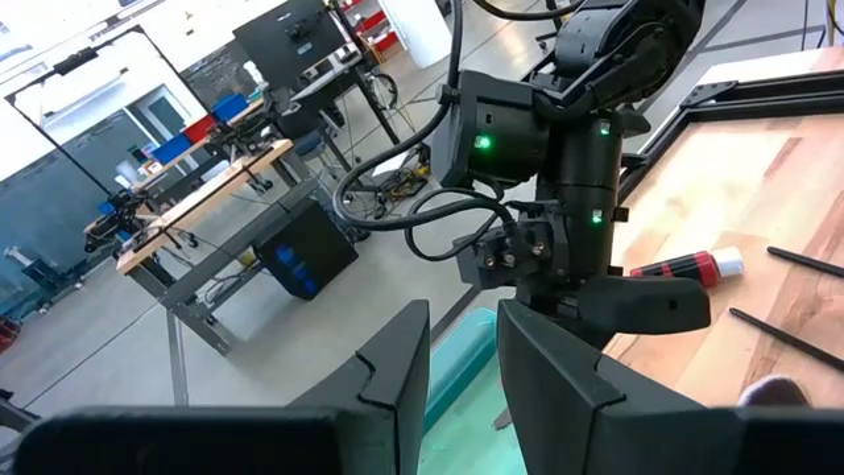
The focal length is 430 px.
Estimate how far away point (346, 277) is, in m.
2.808
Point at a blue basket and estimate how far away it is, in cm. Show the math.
Position in the image: (177, 145)
Opposite edges: (158, 159), (187, 138)
Size in pixels = √((187 - 158)² + (159 - 138)²) = 36 px
Actual size ≈ 37.0 cm
Distance from the camera = focal length · actual size / size in pixels = 430 · 37.0 / 36 = 441.9 cm
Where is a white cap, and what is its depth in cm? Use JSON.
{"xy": [728, 256], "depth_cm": 41.1}
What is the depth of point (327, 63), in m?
3.097
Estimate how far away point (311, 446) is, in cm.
3.6
